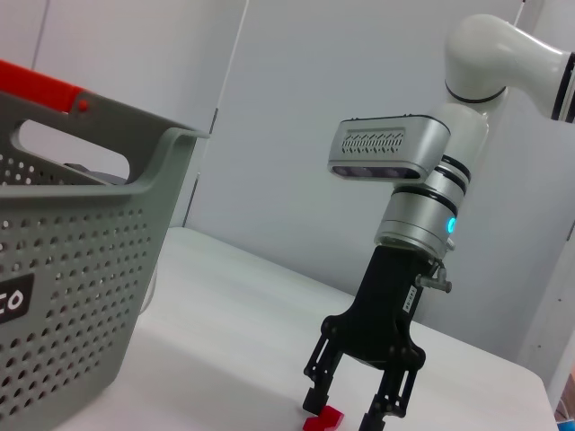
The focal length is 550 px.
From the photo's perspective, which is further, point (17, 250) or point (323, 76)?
point (323, 76)

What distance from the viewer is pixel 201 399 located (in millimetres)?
423

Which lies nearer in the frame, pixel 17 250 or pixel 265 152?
pixel 17 250

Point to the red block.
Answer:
(322, 420)

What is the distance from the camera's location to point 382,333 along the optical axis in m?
0.40

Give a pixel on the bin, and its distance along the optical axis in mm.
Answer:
(82,259), 288 mm

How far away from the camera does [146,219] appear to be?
336 mm

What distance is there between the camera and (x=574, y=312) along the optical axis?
142.8cm

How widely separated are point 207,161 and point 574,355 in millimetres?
1140

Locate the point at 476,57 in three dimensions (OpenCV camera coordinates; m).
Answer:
(0.154, -0.128, 0.438)

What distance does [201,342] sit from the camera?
0.52 meters

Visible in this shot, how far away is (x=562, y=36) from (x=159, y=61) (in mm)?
561

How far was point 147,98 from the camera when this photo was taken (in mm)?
726

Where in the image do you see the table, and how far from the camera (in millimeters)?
[224, 323], 580 millimeters

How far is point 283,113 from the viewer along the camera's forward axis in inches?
34.50

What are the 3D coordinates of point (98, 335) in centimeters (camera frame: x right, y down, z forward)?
(-11.1, 7.0, 33.3)

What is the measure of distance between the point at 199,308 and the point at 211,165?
36.7 cm

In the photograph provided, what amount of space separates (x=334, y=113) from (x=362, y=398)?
0.48 meters

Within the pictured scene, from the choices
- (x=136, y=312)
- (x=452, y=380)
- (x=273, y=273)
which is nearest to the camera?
(x=136, y=312)

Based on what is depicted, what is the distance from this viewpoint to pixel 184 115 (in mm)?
823
